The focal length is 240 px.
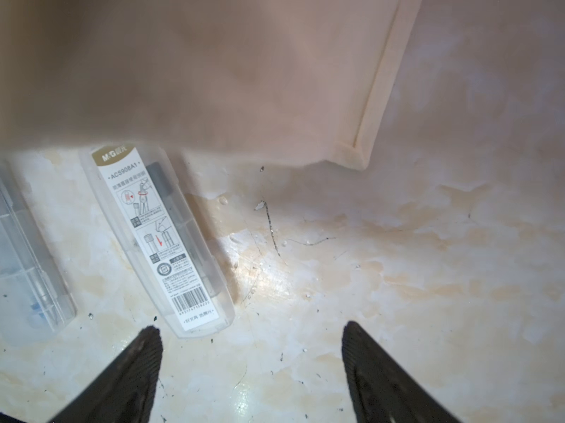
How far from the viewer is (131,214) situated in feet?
0.420

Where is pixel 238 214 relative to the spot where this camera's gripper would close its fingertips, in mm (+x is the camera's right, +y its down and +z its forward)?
(-17, -47, 52)

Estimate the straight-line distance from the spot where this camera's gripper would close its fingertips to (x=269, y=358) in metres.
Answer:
0.092

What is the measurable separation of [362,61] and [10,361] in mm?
316

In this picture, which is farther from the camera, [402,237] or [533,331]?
[533,331]

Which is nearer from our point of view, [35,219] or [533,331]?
[35,219]

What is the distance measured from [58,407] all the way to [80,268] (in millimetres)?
122

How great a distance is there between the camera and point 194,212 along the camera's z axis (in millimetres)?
145

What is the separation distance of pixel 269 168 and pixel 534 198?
15.3 cm

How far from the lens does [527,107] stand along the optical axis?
0.145 m

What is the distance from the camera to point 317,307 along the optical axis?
16.5 centimetres

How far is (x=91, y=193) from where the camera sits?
13.9 centimetres

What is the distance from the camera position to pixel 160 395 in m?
0.176

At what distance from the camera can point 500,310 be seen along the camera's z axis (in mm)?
174

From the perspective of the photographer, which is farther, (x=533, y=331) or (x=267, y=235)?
(x=533, y=331)

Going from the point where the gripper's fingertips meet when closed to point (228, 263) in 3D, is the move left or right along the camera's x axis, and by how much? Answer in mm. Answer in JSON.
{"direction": "left", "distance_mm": 25}

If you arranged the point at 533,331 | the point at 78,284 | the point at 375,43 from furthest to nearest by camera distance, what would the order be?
the point at 533,331 > the point at 78,284 > the point at 375,43

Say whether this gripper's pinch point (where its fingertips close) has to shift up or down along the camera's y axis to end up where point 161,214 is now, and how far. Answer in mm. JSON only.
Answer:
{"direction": "up", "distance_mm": 47}

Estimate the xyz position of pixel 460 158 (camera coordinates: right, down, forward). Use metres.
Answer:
(0.100, -0.028, 0.149)

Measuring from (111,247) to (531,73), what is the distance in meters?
0.260

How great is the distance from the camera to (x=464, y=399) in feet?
0.620

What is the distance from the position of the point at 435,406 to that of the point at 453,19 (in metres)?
0.159

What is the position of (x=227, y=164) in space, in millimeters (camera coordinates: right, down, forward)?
(-34, -27, 140)

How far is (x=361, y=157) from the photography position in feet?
0.473

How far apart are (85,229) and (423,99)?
0.717 feet

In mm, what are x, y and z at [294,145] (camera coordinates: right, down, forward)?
(6, -36, 140)

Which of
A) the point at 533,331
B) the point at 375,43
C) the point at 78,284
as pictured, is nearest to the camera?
the point at 375,43
